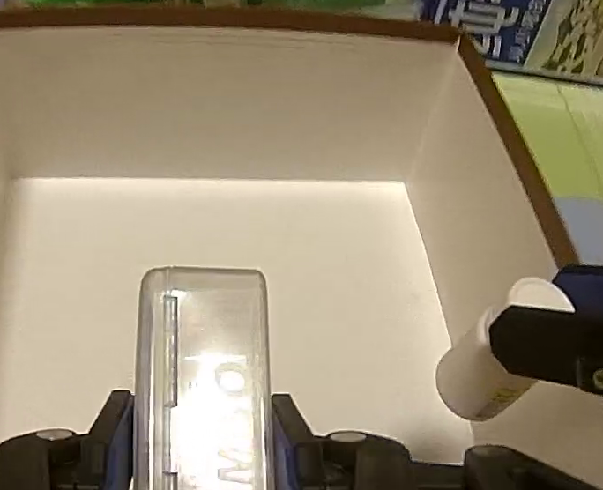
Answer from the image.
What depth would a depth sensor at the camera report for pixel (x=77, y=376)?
11.5 inches
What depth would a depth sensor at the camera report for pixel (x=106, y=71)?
12.1 inches
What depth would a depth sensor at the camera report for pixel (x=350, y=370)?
12.7 inches
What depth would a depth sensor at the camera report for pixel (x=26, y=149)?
13.3 inches
